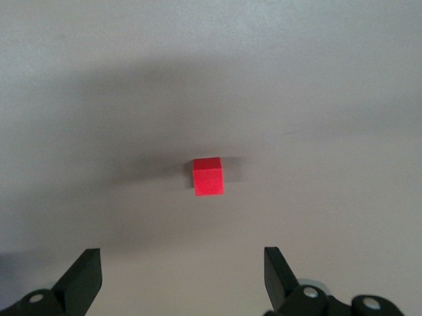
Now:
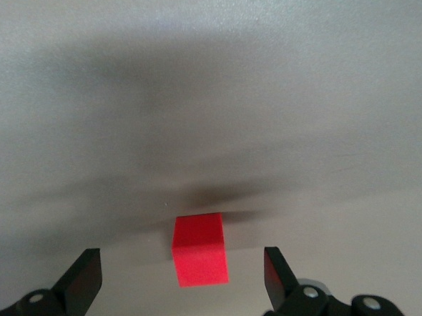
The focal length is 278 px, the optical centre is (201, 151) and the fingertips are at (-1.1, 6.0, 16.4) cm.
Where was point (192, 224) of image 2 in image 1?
[203, 160]
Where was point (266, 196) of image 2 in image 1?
[247, 148]
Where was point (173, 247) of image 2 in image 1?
[193, 169]
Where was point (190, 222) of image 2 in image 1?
[202, 160]
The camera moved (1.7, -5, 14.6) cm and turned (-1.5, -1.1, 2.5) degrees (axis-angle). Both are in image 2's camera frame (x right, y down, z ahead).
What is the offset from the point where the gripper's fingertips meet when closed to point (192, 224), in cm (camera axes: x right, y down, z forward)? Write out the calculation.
Match in image 1: (203, 160)
Lens distortion: small
With the camera's turn undone = (203, 160) rotated by (1.5, 1.1, -2.5) degrees = (209, 153)
Parallax in y = 153 - 224 = -71 px
Pixels from centre = 153 - 151 = 2 px
Depth = (focal length · move down - pixels from centre · move ahead) / parallax = (278 · (-5) - 2 · 14.6) / (-71) = (-1390 - 29.2) / (-71) = -1419.2 / (-71) = 20.0 cm
Right of the camera = (x - centre x) · depth / focal length = (192 - 201) · 20.0 / 278 = -0.6 cm
Down from the camera = (y - centre y) · depth / focal length = (224 - 151) · 20.0 / 278 = 5.3 cm
Offset = (right, down, depth) - fingertips = (-0.6, 5.3, 20.0) - (-1.1, 6.0, 16.4) = (0.5, -0.7, 3.6) cm
Between the fingers? no
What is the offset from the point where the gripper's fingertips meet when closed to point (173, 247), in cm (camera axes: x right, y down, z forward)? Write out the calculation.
Match in image 1: (193, 169)
Lens distortion: small
With the camera's turn undone = (193, 169) rotated by (1.5, 1.1, -2.5) degrees = (199, 162)
Parallax in y = 162 - 247 = -85 px
Pixels from centre = 162 - 151 = 11 px
Depth = (focal length · move down - pixels from centre · move ahead) / parallax = (278 · (-5) - 11 · 14.6) / (-85) = (-1390 - 160.6) / (-85) = -1550.6 / (-85) = 18.2 cm
Right of the camera = (x - centre x) · depth / focal length = (173 - 201) · 18.2 / 278 = -1.8 cm
Down from the camera = (y - centre y) · depth / focal length = (247 - 151) · 18.2 / 278 = 6.3 cm
Offset = (right, down, depth) - fingertips = (-1.8, 6.3, 18.2) - (-1.1, 6.0, 16.4) = (-0.7, 0.3, 1.8) cm
Between the fingers? no
